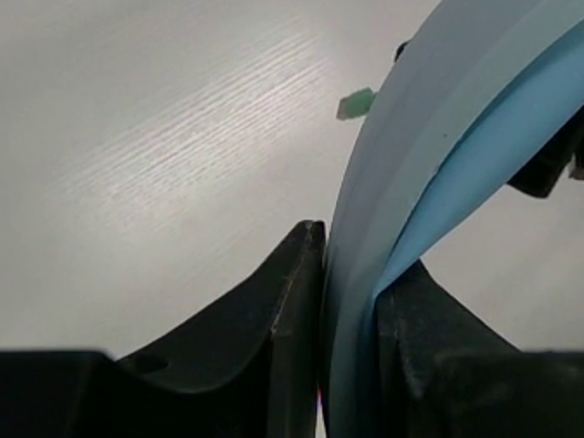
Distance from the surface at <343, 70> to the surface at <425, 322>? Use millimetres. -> roughly 461 millimetres
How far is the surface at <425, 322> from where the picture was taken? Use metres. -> 0.09 metres, roughly.
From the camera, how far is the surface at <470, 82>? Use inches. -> It's roughly 4 inches from the lens.
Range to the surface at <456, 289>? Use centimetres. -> That's 51 centimetres.
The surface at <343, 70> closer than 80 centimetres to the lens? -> Yes
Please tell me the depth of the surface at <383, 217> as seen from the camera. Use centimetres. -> The depth is 10 centimetres.
